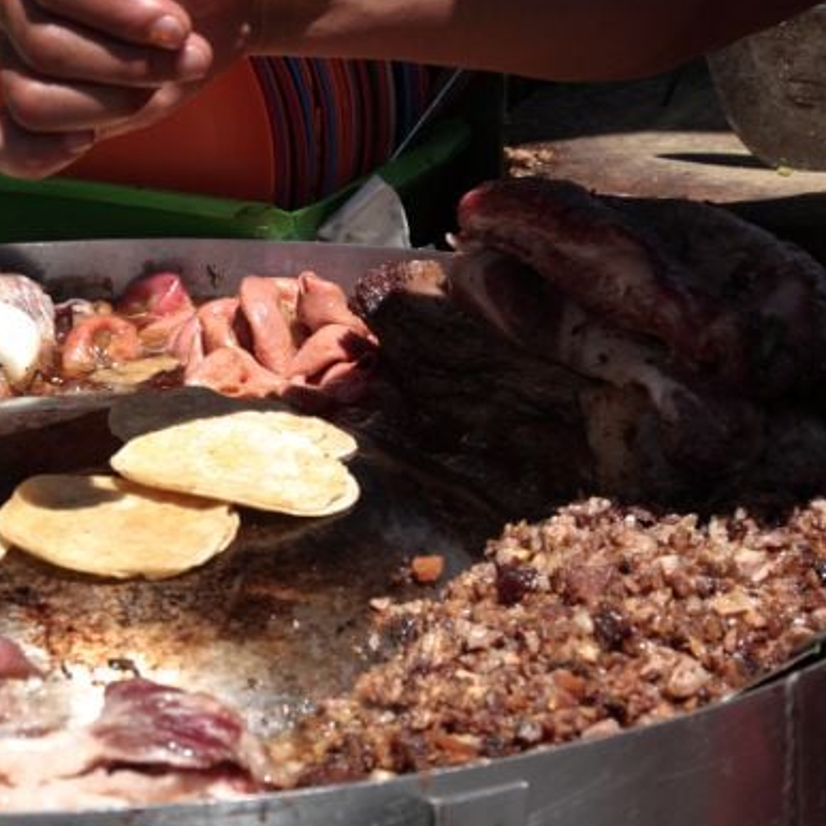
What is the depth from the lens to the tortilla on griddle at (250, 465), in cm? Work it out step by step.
Edge pixels: (117, 449), (359, 495)
True size across the view ~ 26.1 cm
Apparent size = sqrt((359 - 117)**2 + (495 - 449)**2) = 246 px
Focal length ~ 2540 px
Distance = focal length * true size / apparent size = 2540 * 26.1 / 246 = 269.5 cm
